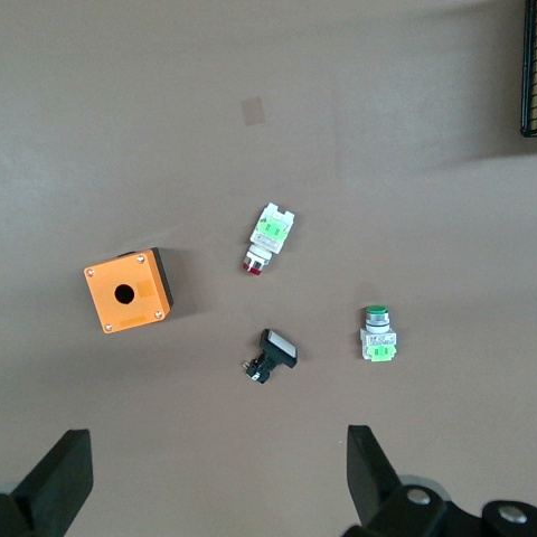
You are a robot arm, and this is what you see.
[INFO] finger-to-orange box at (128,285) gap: 34 cm
